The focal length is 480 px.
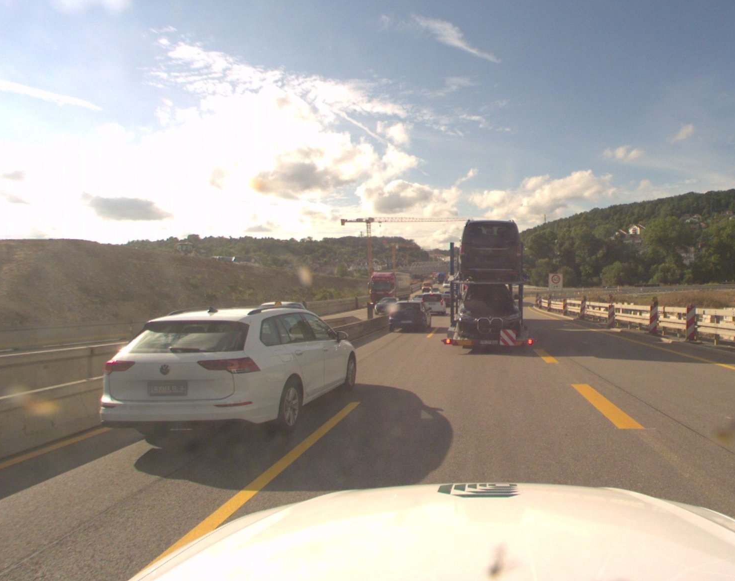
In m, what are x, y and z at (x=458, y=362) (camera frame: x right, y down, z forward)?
(2.28, 1.73, 11.58)

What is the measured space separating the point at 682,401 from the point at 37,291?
91.2 feet

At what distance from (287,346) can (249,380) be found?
1.12 metres

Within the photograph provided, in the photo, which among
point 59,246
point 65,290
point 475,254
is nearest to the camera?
point 475,254

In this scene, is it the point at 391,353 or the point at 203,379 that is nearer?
the point at 203,379

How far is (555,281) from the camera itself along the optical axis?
41535 millimetres

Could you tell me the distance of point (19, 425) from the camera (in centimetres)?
586

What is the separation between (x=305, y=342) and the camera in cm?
678

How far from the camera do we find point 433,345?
15912 mm

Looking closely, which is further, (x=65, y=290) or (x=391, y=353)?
(x=65, y=290)

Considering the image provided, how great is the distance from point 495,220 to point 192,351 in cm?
1034

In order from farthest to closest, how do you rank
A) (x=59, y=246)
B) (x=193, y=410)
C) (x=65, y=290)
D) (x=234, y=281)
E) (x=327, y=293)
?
1. (x=327, y=293)
2. (x=234, y=281)
3. (x=59, y=246)
4. (x=65, y=290)
5. (x=193, y=410)

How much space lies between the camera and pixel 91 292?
95.6 feet

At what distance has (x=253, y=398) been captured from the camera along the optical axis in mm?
5025

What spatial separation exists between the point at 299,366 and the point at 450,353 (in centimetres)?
811

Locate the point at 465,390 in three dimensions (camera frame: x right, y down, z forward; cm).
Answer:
(170, 167, 802)

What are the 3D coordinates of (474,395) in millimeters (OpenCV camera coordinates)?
(1754, 1663, 7547)

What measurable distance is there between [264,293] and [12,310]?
2663cm

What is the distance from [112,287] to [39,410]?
27.1 metres

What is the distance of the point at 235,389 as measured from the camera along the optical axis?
4.93 meters

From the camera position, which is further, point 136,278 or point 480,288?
point 136,278

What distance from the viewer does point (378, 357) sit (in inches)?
513

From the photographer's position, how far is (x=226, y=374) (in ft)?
15.5
